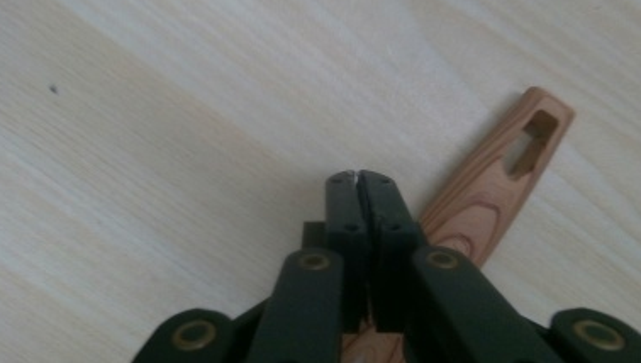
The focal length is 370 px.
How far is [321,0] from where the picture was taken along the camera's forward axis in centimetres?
11.6

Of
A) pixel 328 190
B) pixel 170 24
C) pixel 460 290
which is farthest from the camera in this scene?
pixel 170 24

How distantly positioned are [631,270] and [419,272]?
110 millimetres

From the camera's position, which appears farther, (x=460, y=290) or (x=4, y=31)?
(x=4, y=31)

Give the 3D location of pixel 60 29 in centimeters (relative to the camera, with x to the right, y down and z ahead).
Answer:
(-8.4, -4.9, 11.8)

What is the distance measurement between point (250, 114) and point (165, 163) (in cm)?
3.3

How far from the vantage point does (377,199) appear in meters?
0.086

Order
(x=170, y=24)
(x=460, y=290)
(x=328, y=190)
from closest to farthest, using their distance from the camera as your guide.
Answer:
(x=460, y=290) → (x=328, y=190) → (x=170, y=24)

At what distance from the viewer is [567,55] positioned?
118mm

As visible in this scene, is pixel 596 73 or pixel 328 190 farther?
pixel 596 73

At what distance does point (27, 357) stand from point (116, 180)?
7.3 cm

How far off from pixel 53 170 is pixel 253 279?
3.02 inches

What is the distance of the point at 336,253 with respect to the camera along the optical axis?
0.073m

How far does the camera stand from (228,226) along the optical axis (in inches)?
4.97

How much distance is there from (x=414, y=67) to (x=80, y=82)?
0.109m

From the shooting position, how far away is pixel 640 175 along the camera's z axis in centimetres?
12.3

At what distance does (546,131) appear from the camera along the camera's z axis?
0.386 feet

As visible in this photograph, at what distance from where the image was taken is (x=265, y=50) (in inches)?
4.66

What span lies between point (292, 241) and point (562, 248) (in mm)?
93

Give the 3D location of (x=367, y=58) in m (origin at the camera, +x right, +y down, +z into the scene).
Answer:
(0.015, -0.040, 0.118)

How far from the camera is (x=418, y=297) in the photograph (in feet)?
0.218

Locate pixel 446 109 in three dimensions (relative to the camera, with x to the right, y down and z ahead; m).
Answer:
(0.041, -0.024, 0.120)

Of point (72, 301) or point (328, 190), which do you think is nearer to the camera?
point (328, 190)
